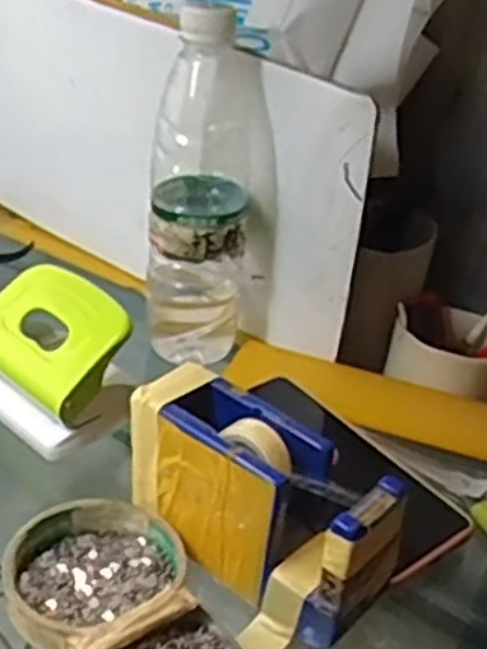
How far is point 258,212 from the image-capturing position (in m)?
0.58

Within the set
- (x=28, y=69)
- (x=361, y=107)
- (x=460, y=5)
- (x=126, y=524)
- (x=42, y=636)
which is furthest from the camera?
(x=28, y=69)

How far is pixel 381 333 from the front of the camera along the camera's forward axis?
61.9cm

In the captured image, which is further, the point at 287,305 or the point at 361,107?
the point at 287,305

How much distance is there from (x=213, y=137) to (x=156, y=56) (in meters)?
0.06

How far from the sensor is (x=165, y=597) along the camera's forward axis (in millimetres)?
389

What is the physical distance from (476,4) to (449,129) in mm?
83

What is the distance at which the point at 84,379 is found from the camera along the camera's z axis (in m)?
0.49

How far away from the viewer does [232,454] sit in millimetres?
389

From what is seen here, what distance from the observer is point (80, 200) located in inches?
28.37

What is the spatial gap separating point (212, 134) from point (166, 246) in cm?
8.2

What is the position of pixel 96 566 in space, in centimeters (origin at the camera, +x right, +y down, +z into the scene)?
(-7.3, 12.0, 42.4)

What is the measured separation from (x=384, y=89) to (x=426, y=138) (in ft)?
0.28

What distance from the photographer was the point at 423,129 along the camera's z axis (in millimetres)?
634

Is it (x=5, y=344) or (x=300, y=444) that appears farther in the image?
(x=5, y=344)

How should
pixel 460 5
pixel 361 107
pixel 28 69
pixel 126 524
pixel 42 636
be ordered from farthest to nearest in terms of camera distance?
1. pixel 28 69
2. pixel 460 5
3. pixel 361 107
4. pixel 126 524
5. pixel 42 636

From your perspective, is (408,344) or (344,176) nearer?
(344,176)

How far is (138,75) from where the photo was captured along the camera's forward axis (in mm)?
587

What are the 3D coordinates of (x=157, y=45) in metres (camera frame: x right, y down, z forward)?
(-0.054, -0.176, 0.555)

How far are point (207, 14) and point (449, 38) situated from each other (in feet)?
0.63

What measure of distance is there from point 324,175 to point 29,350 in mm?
208

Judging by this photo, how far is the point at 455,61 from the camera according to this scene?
602 mm

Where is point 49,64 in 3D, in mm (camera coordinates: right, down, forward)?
(-147, -196, 664)
